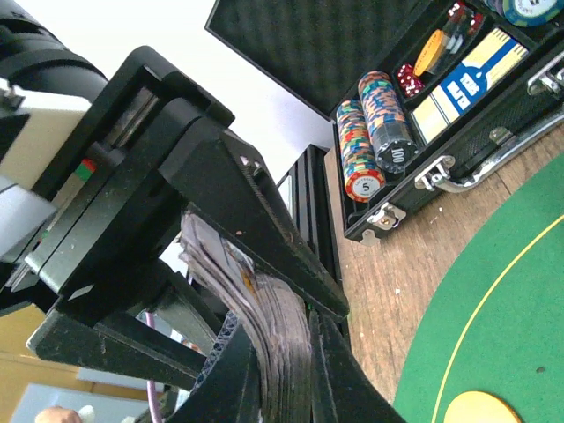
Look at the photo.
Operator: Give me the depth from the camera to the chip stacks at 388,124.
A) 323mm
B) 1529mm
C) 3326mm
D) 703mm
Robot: A)
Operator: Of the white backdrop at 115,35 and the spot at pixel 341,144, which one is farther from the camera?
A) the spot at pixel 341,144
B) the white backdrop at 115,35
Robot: B)
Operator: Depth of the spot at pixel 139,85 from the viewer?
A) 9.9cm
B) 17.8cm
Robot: A)
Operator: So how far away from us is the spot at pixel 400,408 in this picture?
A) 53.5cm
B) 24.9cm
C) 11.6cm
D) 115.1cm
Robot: B)
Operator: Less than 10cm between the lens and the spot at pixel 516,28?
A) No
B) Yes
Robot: A)
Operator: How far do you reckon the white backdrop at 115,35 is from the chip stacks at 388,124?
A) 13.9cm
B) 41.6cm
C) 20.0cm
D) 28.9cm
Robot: B)
